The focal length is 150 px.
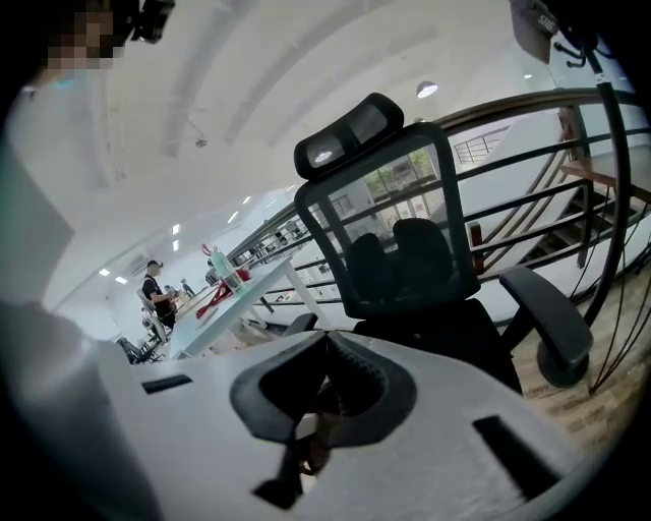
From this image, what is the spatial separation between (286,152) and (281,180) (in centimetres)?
96.0

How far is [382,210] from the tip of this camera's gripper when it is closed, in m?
0.40

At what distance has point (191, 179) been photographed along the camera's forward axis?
2.46 m

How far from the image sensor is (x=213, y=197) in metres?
2.92

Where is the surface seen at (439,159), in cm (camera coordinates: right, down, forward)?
(29.5, -25.6, 30.8)

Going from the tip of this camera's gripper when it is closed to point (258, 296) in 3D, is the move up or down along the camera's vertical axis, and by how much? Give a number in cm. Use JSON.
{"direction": "down", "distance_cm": 14.3}

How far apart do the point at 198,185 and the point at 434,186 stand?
4090 mm

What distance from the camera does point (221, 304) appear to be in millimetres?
687

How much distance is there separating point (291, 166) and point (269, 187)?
1151mm

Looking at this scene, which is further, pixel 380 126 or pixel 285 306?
pixel 285 306

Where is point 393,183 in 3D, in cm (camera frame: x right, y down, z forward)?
(18.4, -20.5, 38.6)

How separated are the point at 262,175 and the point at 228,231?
98.30 inches

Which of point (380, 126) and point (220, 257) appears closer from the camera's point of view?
point (380, 126)

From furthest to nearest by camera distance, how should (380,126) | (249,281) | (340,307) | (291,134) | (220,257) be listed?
(291,134) → (340,307) → (249,281) → (220,257) → (380,126)

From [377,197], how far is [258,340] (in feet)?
6.36

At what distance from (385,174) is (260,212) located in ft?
19.90

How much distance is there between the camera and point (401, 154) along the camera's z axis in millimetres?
350

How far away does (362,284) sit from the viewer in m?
0.50

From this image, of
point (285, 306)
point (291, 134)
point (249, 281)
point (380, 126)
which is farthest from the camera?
point (291, 134)

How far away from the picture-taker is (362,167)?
408 millimetres

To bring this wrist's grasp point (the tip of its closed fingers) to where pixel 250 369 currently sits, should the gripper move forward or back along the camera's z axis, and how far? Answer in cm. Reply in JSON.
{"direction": "back", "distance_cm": 5.0}

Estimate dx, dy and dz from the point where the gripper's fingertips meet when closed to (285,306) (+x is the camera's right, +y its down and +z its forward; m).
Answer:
(-0.509, 0.562, 1.698)

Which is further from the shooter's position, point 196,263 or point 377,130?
point 196,263

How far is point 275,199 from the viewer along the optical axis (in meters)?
5.69

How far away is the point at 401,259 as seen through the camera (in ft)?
1.40

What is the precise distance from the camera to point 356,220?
1.512ft

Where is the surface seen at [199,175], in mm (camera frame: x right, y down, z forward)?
(-2829, -1812, 2589)
